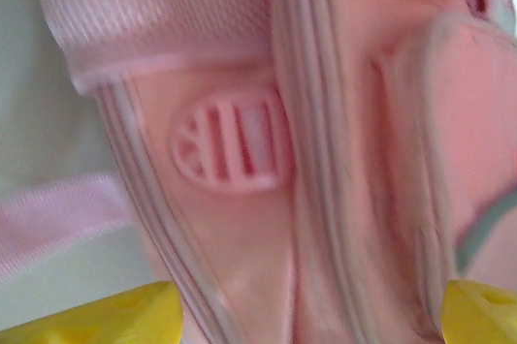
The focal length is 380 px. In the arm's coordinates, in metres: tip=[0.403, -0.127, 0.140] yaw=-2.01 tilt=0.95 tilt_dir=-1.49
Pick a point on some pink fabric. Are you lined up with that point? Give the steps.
Pink fabric: at (40, 222)
Where the gripper would land, going straight down: (181, 258)
Gap right in the picture ≈ -0.026 m
Gap up in the picture ≈ 0.009 m
Picture right, in the arm's axes = (cos(yaw), sin(yaw)) = (cos(-2.01), sin(-2.01)) = (-0.425, -0.905)
Picture up, in the arm's axes = (-sin(yaw), cos(yaw)) = (0.905, -0.425)
Move = gap right × picture right + gap up × picture up = -0.026 × (-0.425, -0.905) + 0.009 × (0.905, -0.425) = (0.019, 0.020) m
Goal = tip + move = (0.403, -0.127) + (0.019, 0.020) = (0.422, -0.107) m
Length of the move = √(0.019² + 0.020²) = 0.028 m
Lined up (within 0.02 m)? 0.028 ≥ 0.02, so no
